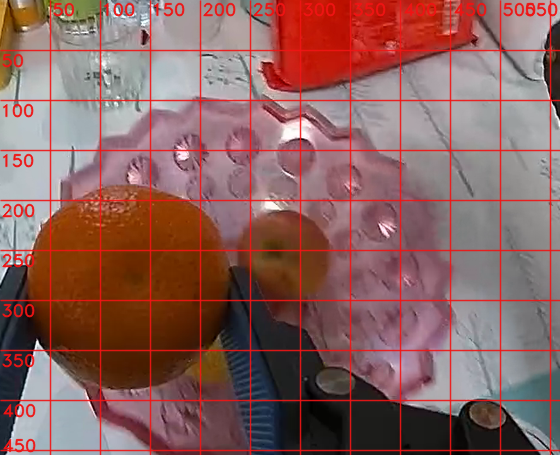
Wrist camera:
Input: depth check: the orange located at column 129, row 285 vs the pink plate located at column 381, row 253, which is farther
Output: It's the pink plate.
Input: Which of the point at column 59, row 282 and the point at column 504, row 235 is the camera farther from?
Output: That would be the point at column 504, row 235.
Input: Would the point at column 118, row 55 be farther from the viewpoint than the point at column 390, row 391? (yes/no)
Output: yes
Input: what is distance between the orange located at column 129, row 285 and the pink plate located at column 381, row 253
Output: About 0.31m, straight-line.
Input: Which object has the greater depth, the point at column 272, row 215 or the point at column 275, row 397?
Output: My answer is the point at column 272, row 215.
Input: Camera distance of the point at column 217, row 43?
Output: Estimated at 0.54m.
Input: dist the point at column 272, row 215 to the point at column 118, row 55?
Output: approx 0.23m
